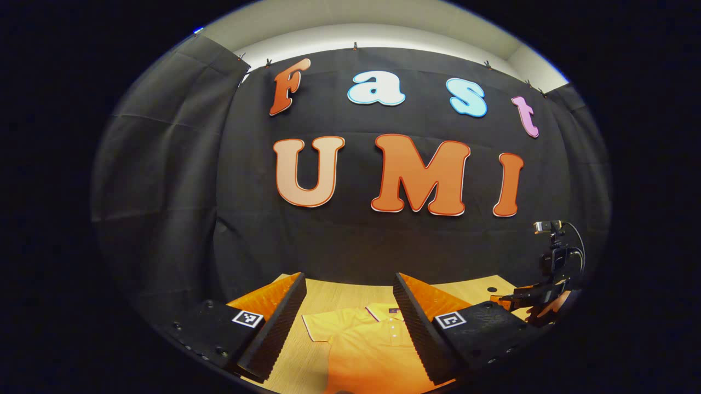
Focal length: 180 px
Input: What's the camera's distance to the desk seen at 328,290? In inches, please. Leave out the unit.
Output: 25.2
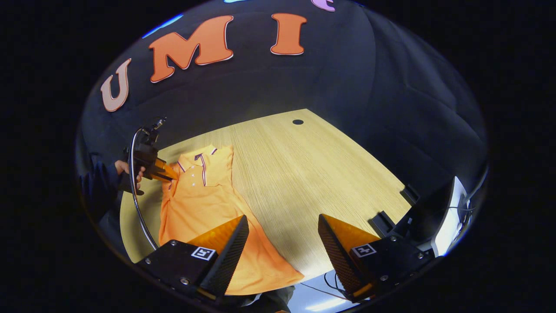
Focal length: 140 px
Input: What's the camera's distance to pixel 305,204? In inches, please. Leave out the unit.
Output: 12.4
